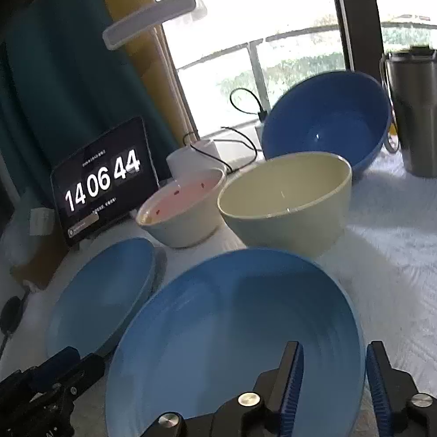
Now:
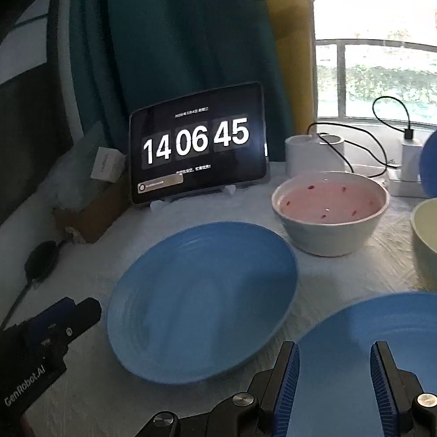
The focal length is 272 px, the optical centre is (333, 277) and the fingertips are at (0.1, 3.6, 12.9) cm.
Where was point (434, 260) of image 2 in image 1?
[226, 220]
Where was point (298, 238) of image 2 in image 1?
[159, 238]
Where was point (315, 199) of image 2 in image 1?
[179, 202]
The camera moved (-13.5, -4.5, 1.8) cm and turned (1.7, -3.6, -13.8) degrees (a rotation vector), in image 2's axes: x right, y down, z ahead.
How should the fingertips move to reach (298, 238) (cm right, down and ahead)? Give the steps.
Match in image 1: (159, 238)
Lens distortion: too large to triangulate
Estimated depth ≈ 25.9 cm
Right of the camera = (x − centre x) × depth ÷ focal length = (298 − 333) × 25.9 ÷ 272 = -3.3 cm
Down from the camera = (y − centre y) × depth ÷ focal length = (238 − 277) × 25.9 ÷ 272 = -3.7 cm
Offset = (right, down, depth) − fingertips = (-3.3, -3.7, 25.9) − (0.1, 3.6, 12.9) = (-3.4, -7.3, 13.0) cm
Between the fingers? no
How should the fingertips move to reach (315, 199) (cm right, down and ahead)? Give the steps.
Match in image 1: (179, 202)
Lens distortion: too large to triangulate
Estimated depth ≈ 31.7 cm
Right of the camera ≈ -2.3 cm
Down from the camera ≈ -9.4 cm
Offset = (right, down, depth) − fingertips = (-2.3, -9.4, 31.7) − (0.1, 3.6, 12.9) = (-2.4, -13.0, 18.8) cm
Between the fingers? no
